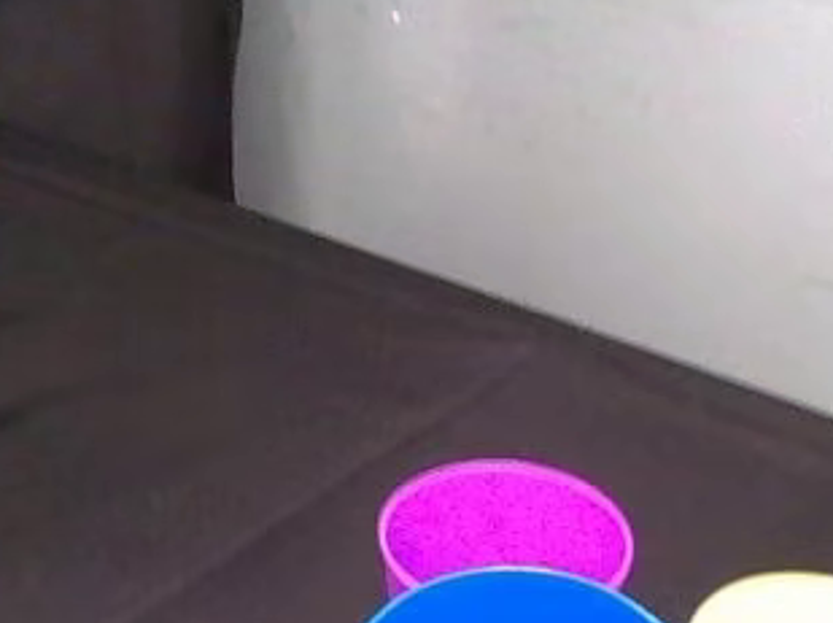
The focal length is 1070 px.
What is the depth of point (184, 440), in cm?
44.6
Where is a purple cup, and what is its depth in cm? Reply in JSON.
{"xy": [459, 516], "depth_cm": 30.0}
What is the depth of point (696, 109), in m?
0.74
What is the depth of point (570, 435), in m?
0.46
